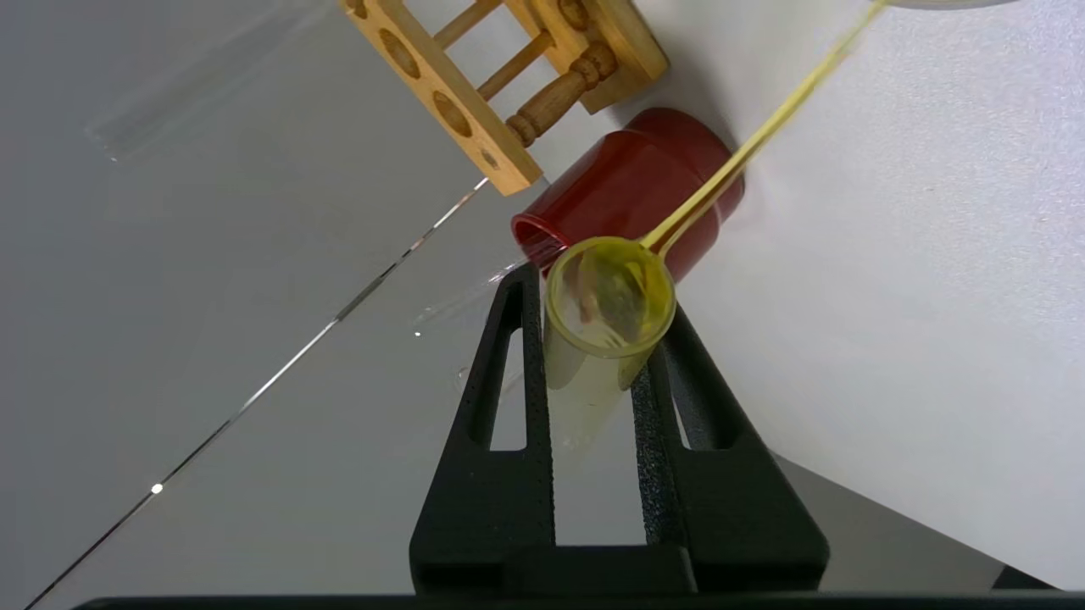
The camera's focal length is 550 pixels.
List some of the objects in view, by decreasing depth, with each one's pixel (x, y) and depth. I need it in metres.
1. red cup: [625, 185]; 0.241 m
2. wooden test tube rack: [603, 52]; 0.241 m

